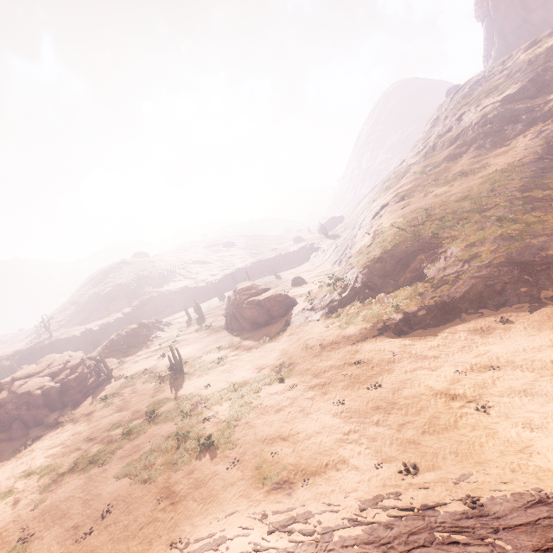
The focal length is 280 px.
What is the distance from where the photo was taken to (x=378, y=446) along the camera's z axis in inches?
456

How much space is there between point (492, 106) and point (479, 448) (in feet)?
161

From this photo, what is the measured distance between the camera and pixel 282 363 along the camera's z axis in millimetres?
21078

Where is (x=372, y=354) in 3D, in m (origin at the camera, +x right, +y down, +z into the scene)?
(6.34, 5.15, 18.20)

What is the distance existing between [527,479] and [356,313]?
15.0 m

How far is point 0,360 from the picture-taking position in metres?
59.2

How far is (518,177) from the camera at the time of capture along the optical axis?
2606 cm

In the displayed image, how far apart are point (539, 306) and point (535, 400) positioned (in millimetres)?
7744

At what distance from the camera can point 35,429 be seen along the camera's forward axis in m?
25.7

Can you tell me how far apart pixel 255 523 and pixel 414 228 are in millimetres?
25551

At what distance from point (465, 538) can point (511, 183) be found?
2989 cm

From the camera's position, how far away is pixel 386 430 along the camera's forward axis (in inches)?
480

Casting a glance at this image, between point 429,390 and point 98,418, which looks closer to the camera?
point 429,390

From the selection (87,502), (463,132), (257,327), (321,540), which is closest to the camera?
(321,540)

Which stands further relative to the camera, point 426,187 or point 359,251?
point 426,187

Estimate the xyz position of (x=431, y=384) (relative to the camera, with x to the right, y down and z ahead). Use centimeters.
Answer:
(782, 547, 1395)

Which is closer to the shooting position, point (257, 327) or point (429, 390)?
point (429, 390)

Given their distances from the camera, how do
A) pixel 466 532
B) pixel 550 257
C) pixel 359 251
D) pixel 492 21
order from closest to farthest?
pixel 466 532 → pixel 550 257 → pixel 359 251 → pixel 492 21

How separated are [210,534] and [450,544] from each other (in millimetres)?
7967

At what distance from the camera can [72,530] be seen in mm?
13023

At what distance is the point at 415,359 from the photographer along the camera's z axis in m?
16.4

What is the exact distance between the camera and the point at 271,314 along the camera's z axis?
3180cm

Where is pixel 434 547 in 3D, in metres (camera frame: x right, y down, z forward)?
(3.61, 6.21, 6.34)
